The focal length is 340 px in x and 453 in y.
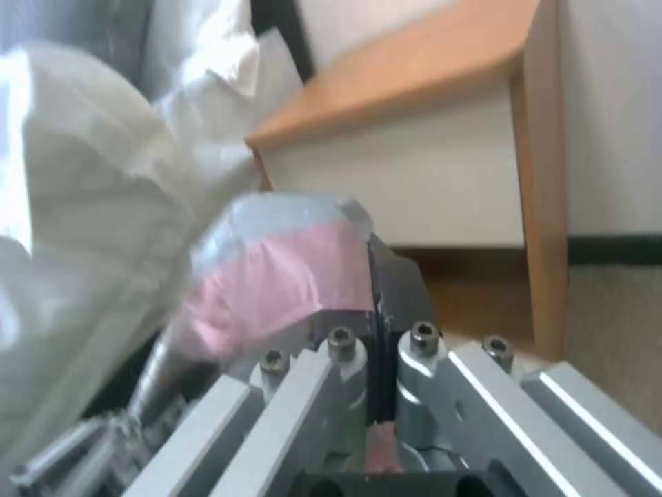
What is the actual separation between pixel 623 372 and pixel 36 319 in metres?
0.810

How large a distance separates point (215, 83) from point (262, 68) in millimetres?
101

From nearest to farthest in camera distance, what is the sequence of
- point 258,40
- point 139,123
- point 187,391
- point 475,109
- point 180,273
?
1. point 187,391
2. point 475,109
3. point 139,123
4. point 180,273
5. point 258,40

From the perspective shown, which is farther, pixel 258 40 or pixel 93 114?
pixel 258 40

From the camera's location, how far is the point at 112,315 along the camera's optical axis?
0.416 m

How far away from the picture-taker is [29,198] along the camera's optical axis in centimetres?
31.1

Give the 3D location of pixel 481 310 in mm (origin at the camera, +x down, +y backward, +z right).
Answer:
(89, -650, 293)

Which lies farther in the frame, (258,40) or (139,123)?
(258,40)

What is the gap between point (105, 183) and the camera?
14.84 inches

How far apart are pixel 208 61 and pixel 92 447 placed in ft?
1.749

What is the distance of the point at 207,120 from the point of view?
570mm

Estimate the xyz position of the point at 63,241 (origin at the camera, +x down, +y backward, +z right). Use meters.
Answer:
(-0.007, -0.366, -0.295)

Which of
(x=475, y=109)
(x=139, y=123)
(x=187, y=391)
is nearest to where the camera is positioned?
(x=187, y=391)

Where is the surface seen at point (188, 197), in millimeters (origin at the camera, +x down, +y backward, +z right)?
(-54, -462, -197)

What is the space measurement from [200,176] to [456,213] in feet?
1.296

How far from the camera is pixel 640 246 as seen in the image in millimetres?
633

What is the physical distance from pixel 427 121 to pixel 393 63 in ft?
0.466

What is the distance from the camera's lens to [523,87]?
310 millimetres

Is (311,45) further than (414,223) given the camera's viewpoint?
Yes

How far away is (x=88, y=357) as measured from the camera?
1.312ft

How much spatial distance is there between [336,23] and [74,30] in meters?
0.468

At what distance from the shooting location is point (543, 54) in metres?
0.400

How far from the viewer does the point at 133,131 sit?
39.4 centimetres
